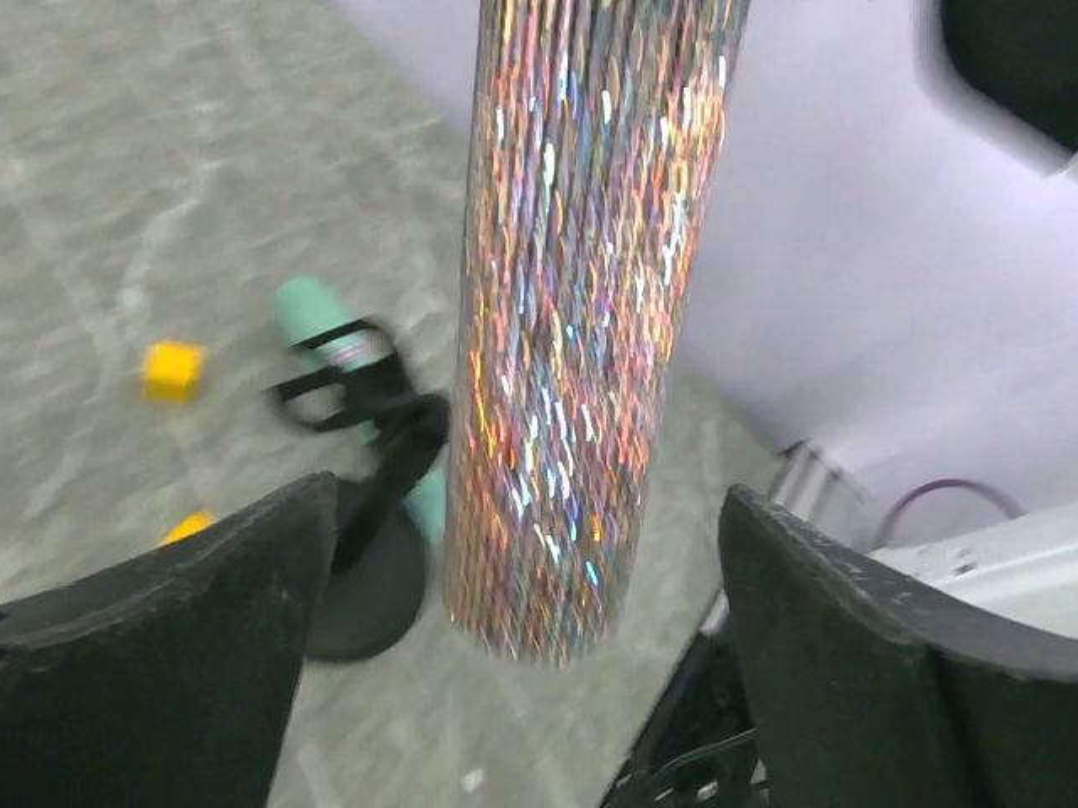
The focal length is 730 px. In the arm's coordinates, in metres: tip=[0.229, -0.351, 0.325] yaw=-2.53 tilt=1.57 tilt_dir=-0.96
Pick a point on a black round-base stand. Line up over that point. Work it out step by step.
Black round-base stand: pixel (371, 601)
Where the gripper would land: (244, 780)
Gap right in the image ≈ 0.041 m
Gap up in the image ≈ 0.096 m
Image right, in the arm's axes = (cos(yaw), sin(yaw)) = (cos(-2.53), sin(-2.53)) = (-0.819, -0.574)
Image up, in the arm's axes = (-sin(yaw), cos(yaw)) = (0.574, -0.819)
Move = gap right × image right + gap up × image up = 0.041 × (-0.819, -0.574) + 0.096 × (0.574, -0.819) = (0.022, -0.102) m
New position = tip + move = (0.229, -0.351) + (0.022, -0.102) = (0.251, -0.453) m
Length of the move = √(0.022² + (-0.102)²) = 0.104 m
Lined up already (within 0.02 m)? 0.104 ≥ 0.02, so no
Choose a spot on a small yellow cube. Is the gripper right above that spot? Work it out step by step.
Small yellow cube: pixel (172, 369)
Where the gripper would land: (244, 780)
Gap right in the image ≈ -0.102 m
Gap up in the image ≈ 0.201 m
Image right, in the arm's axes = (cos(yaw), sin(yaw)) = (cos(-2.53), sin(-2.53)) = (-0.819, -0.574)
Image up, in the arm's axes = (-sin(yaw), cos(yaw)) = (0.574, -0.819)
Move = gap right × image right + gap up × image up = -0.102 × (-0.819, -0.574) + 0.201 × (0.574, -0.819) = (0.199, -0.106) m
New position = tip + move = (0.229, -0.351) + (0.199, -0.106) = (0.428, -0.457) m
Length of the move = √(0.199² + (-0.106)²) = 0.225 m
Lined up (within 0.02 m)? 0.225 ≥ 0.02, so no
